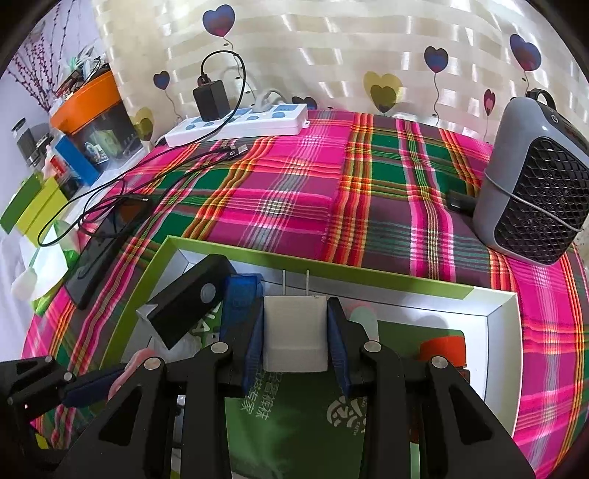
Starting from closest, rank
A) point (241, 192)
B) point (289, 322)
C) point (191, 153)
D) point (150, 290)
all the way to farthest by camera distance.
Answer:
point (289, 322) → point (150, 290) → point (241, 192) → point (191, 153)

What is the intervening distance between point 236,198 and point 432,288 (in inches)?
7.11

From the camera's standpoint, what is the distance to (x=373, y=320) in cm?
10.8

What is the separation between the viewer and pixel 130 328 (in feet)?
0.38

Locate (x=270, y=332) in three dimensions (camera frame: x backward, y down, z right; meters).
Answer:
(-0.108, 0.043, -0.012)

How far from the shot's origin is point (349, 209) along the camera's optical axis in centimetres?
18.4

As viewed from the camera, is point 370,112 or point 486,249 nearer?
point 486,249

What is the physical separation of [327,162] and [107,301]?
27.3cm

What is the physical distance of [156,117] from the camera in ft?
1.17

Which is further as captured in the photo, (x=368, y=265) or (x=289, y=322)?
(x=368, y=265)

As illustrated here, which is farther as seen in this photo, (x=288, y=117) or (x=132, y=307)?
(x=288, y=117)

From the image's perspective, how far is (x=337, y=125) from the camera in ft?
0.97

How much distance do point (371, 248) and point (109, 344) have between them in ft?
0.64

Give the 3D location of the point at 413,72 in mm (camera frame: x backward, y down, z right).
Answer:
(-228, -263, 182)

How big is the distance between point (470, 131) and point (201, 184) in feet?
1.41

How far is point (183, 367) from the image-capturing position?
0.07m

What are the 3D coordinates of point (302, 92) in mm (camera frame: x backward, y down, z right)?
(-325, -266, 17)

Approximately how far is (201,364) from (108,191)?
1.317 ft

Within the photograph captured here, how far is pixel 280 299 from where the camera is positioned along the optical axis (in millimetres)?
113

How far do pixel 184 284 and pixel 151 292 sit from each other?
45 millimetres

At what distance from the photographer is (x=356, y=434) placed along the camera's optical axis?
0.287 ft

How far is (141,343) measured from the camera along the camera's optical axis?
125 millimetres

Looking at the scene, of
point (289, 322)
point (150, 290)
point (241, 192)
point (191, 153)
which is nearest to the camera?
point (289, 322)
